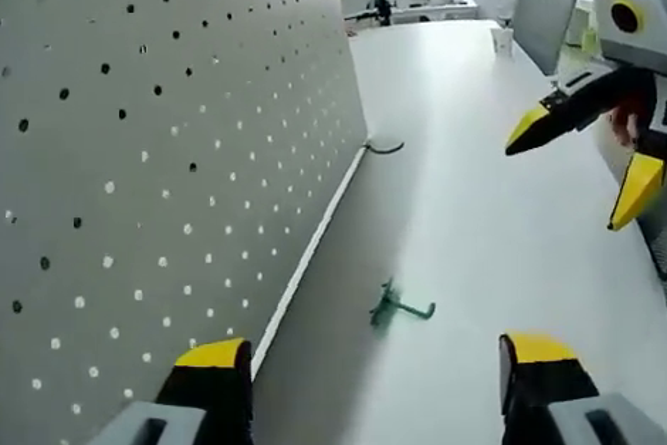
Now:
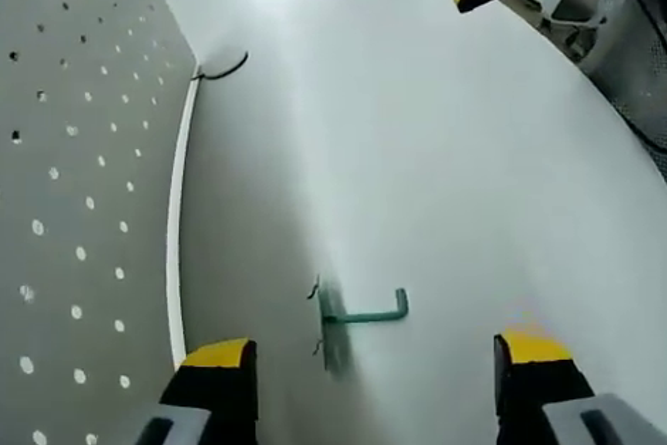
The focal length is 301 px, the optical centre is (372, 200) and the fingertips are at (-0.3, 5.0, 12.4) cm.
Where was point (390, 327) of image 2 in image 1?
[418, 319]
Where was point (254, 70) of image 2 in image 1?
[407, 156]
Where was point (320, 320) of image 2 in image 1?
[381, 299]
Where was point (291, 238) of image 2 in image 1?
[387, 252]
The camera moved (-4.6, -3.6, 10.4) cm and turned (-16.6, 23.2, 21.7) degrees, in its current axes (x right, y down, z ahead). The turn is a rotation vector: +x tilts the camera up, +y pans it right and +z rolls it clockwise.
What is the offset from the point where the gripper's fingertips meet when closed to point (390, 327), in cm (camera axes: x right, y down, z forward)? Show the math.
Match in image 1: (418, 319)
Lens distortion: small
Corrected for the turn = (418, 319) rotated by (16.6, -23.2, -21.7) degrees = (320, 226)
Shift in y = 226 - 327 = -101 px
Pixels from centre = 226 - 200 = 26 px
Depth = (focal length * move down - pixels from centre * move ahead) / shift = (301 * (-3.6) - 26 * 10.4) / (-101) = (-1083.6 - 270.4) / (-101) = -1354 / (-101) = 13.4 cm
Right of the camera ~ 0.9 cm
Down from the camera ~ 6.0 cm
From the fingertips = (right, down, depth) - fingertips = (0.9, 6.0, 13.4) - (-0.3, 5.0, 12.4) = (1.2, 1.0, 1.0) cm
Between the fingers? maybe
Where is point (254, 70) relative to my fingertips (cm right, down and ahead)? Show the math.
Match in image 1: (407, 156)
Lens distortion: too large to triangulate
Estimated depth ~ 24.5 cm
Right of the camera ~ -11.0 cm
Down from the camera ~ -12.1 cm
From the fingertips = (right, down, depth) - fingertips = (-11.0, -12.1, 24.5) - (-0.3, 5.0, 12.4) = (-10.7, -17.1, 12.1) cm
Between the fingers? no
